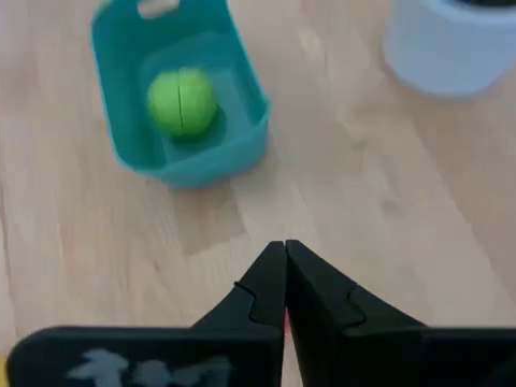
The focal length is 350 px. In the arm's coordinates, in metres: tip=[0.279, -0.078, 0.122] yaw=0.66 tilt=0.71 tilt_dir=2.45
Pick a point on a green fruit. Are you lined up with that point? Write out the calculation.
Green fruit: pixel (181, 97)
Going straight down, the gripper lands at: (302, 287)
Error right in the image ≈ -0.077 m
Error up in the image ≈ 0.128 m
Image right, in the arm's axes = (cos(yaw), sin(yaw)) = (cos(0.66), sin(0.66)) = (0.790, 0.613)
Image up, in the arm's axes = (-sin(yaw), cos(yaw)) = (-0.613, 0.790)
Move = error right × image right + error up × image up = -0.077 × (0.790, 0.613) + 0.128 × (-0.613, 0.790) = (-0.139, 0.054) m
Goal = tip + move = (0.279, -0.078) + (-0.139, 0.054) = (0.140, -0.024) m
Length of the move = √((-0.139)² + 0.054²) = 0.149 m
Lined up (within 0.02 m)? 0.149 ≥ 0.02, so no
